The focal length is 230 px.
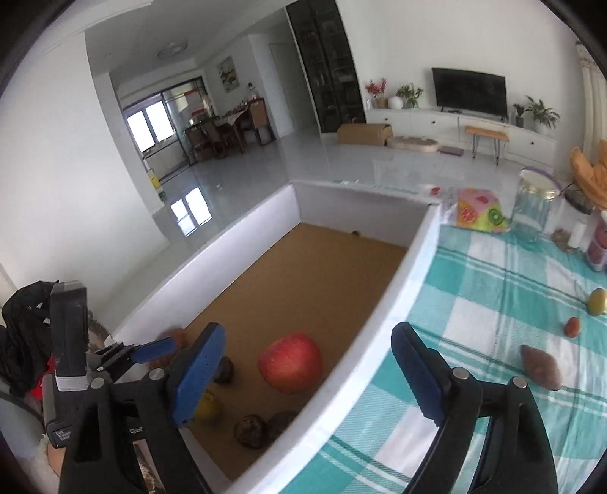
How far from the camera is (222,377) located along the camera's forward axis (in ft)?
0.880

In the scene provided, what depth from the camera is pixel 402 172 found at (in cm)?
176.9

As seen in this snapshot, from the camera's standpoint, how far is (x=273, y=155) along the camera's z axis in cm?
300.2

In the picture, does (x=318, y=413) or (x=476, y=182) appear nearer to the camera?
(x=318, y=413)

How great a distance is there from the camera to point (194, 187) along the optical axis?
9.435 feet

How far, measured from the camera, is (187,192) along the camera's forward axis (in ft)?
9.178

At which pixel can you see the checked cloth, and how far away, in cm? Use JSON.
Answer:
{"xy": [493, 304], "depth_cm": 25.8}

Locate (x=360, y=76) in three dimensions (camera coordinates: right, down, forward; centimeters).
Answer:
(65.6, -225.0, 213.5)

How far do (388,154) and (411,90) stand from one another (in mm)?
948

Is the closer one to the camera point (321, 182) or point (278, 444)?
point (278, 444)

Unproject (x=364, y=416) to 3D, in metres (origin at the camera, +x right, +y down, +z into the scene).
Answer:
(0.064, 0.171, 0.213)

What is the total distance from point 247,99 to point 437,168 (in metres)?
3.641

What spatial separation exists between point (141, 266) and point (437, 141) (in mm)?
3192

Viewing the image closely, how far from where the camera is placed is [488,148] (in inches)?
66.15

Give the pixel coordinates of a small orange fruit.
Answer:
(572, 327)

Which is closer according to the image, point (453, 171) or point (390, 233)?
point (390, 233)

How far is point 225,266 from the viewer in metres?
0.397

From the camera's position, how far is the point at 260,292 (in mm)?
385

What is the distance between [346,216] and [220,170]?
332.6cm
